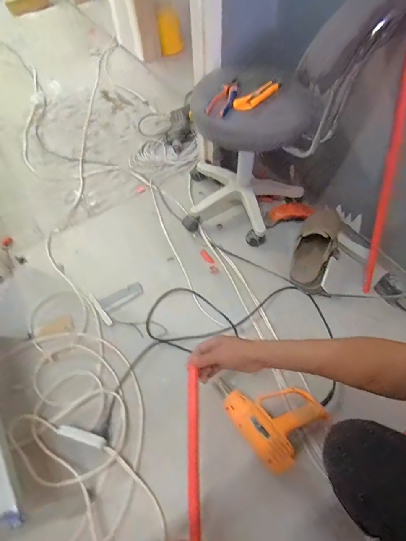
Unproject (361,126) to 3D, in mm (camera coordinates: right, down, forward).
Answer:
(422, -383, 830)

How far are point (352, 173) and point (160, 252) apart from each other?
2.182 ft

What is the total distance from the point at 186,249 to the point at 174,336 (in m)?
0.318

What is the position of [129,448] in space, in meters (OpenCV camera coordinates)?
(-0.177, 0.429, 0.751)

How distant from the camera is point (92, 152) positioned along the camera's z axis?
151.1 cm

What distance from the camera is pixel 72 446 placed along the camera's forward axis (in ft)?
2.548

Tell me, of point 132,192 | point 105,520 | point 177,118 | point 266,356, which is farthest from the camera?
point 177,118

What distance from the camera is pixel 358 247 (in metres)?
1.039

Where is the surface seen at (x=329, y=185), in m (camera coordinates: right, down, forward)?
(0.427, -0.286, 1.055)

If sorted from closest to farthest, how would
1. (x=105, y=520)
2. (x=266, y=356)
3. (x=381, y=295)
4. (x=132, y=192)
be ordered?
(x=266, y=356) → (x=105, y=520) → (x=381, y=295) → (x=132, y=192)

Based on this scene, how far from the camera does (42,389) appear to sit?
84.3cm

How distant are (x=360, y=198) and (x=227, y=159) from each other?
443mm

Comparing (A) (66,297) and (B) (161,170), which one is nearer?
(A) (66,297)

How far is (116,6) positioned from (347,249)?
212.5cm

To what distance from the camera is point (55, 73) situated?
6.688ft

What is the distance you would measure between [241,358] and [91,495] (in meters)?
0.502

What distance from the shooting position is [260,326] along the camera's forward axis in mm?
913

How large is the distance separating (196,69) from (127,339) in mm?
869

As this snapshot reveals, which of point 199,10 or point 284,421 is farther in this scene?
point 199,10

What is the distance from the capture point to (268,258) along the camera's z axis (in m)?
1.144

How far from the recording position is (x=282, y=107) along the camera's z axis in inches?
31.00

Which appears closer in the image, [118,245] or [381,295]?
[381,295]

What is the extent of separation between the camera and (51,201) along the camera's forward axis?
4.338 feet
